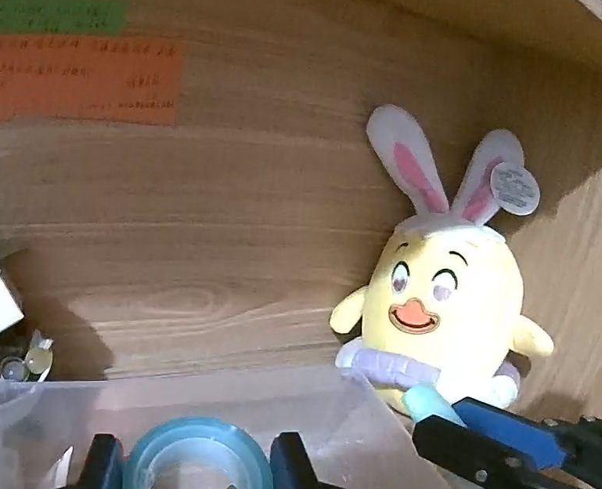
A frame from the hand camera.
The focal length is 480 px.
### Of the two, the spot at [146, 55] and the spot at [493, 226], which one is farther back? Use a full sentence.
Of the spot at [146, 55] and the spot at [493, 226], the more remote from the camera is the spot at [493, 226].

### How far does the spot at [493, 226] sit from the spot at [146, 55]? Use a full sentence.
The spot at [146, 55] and the spot at [493, 226] are 35.5 cm apart.

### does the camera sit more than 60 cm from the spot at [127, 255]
No

